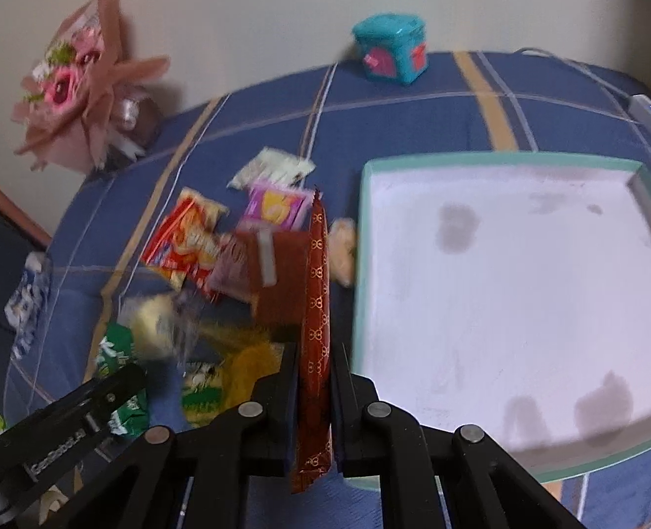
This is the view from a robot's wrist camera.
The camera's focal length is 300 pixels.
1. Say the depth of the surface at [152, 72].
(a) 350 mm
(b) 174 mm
(a) 350 mm
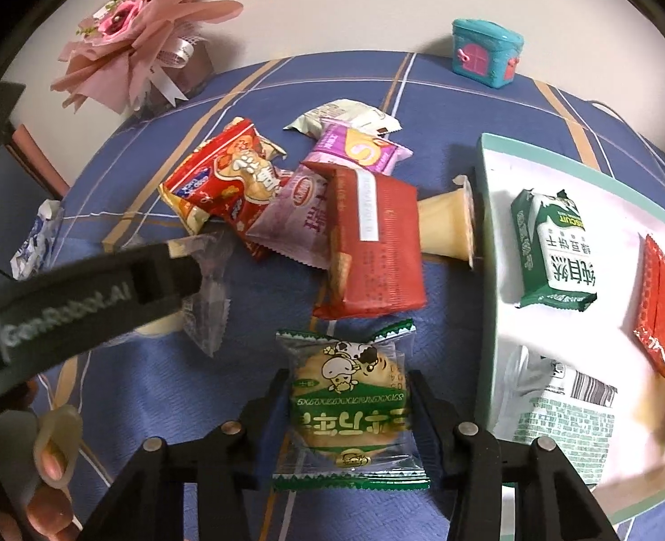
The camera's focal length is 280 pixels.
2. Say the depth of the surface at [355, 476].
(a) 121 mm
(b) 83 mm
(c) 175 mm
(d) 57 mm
(b) 83 mm
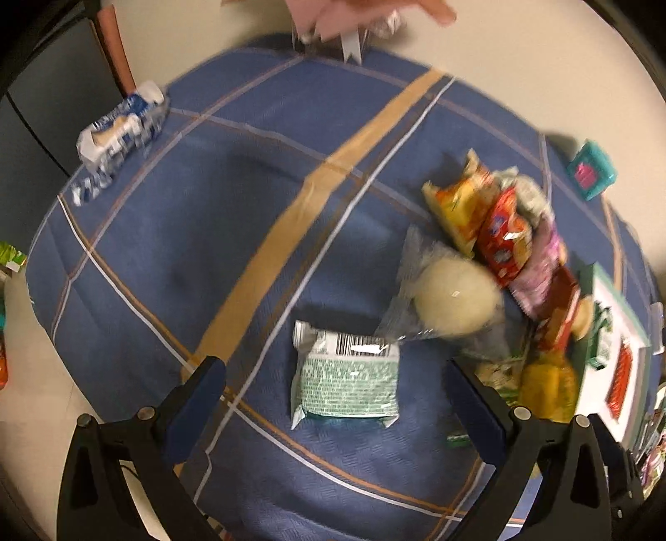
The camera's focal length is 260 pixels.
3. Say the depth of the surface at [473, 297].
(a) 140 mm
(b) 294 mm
(a) 140 mm
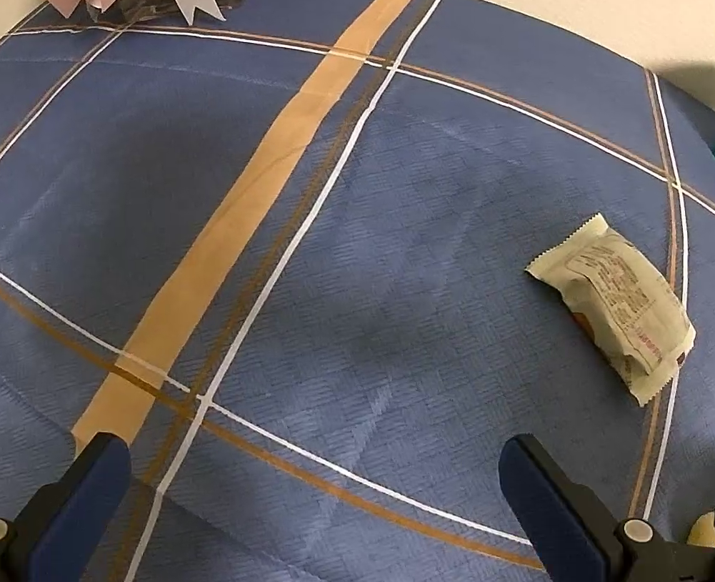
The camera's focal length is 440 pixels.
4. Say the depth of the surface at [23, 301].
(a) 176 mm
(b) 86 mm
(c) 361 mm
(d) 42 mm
(a) 176 mm
